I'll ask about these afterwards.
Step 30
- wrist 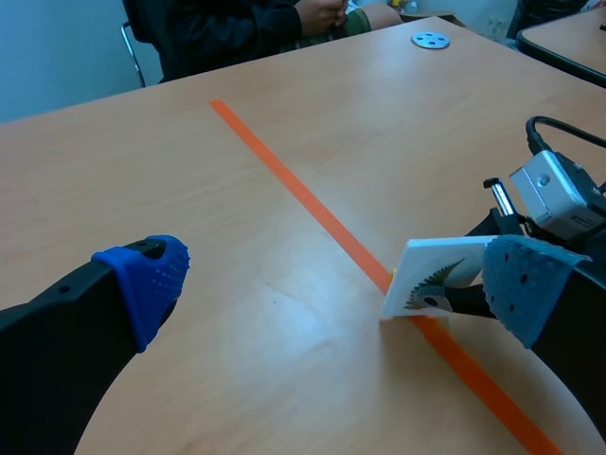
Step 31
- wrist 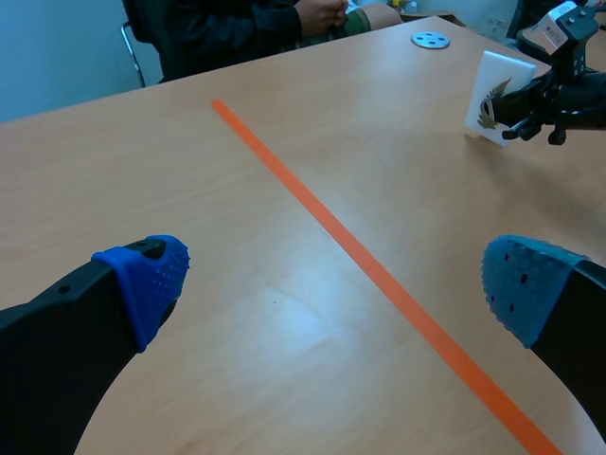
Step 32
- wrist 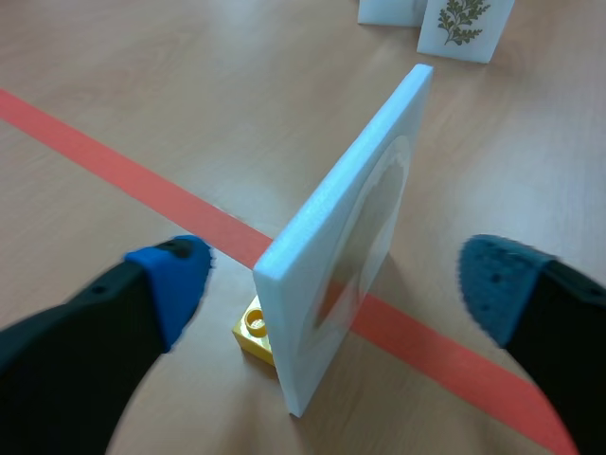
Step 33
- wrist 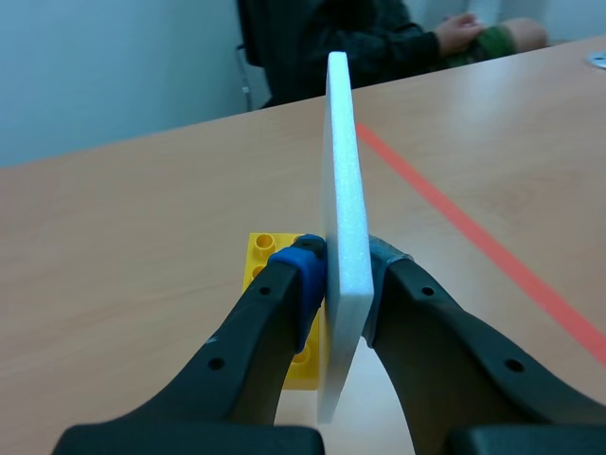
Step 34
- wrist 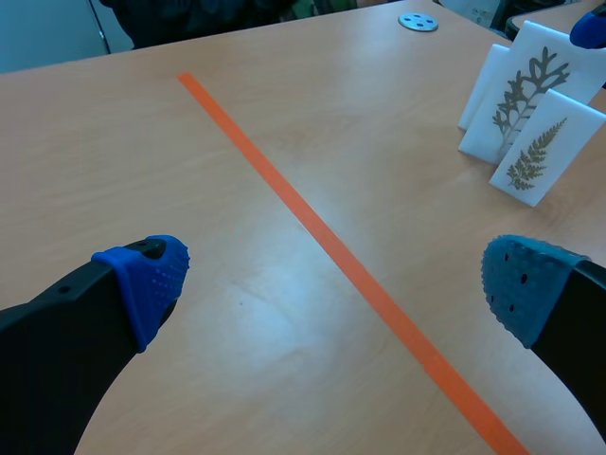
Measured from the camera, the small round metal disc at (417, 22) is 25 inches away.
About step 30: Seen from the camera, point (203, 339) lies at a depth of 12 inches.
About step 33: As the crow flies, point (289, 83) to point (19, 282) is 25 inches.
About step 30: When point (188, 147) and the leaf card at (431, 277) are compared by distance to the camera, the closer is the leaf card at (431, 277).
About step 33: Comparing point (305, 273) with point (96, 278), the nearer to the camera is point (305, 273).
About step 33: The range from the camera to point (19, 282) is 12 inches.
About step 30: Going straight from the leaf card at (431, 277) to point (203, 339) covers 7 inches.
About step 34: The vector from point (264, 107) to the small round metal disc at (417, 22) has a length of 15 inches.
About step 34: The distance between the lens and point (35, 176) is 14 inches.
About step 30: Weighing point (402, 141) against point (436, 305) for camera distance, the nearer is point (436, 305).
